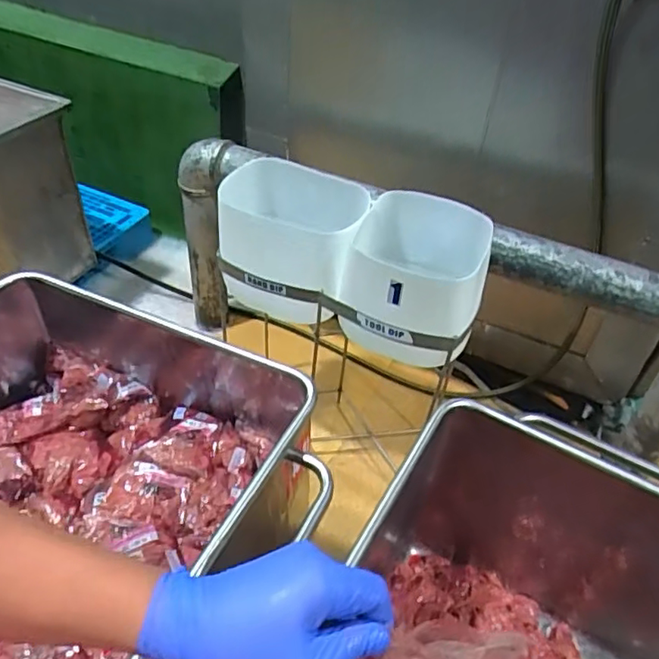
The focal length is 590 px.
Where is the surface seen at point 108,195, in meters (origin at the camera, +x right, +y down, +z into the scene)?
(-0.825, -0.503, 2.195)

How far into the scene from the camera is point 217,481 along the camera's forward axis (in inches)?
39.94

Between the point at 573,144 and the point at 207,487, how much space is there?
1214 millimetres

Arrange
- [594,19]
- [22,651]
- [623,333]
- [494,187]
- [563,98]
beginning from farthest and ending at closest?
[494,187], [623,333], [563,98], [594,19], [22,651]

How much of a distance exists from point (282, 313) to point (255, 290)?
4.22 inches

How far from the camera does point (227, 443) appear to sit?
3.540 feet

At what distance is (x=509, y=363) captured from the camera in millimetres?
1714

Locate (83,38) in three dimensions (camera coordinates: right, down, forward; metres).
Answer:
(-0.741, -0.878, 1.771)

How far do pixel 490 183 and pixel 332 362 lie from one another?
27.63 inches

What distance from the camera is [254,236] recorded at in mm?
1261

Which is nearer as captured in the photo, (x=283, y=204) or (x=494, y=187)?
(x=283, y=204)

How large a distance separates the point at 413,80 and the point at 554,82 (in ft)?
1.133

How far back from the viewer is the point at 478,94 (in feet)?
4.673

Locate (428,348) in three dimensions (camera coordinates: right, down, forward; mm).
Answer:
(204, 40, 1210)

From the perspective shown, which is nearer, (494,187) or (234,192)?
(234,192)

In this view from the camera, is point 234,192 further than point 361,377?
No

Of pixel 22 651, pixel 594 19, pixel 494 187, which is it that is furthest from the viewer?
pixel 494 187

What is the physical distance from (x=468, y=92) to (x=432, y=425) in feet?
2.993

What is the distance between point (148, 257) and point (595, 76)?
1435mm

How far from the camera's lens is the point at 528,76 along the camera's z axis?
4.369 ft

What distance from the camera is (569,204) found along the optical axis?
1.594 m

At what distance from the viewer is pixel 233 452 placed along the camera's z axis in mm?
1069

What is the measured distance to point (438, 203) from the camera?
3.844 feet
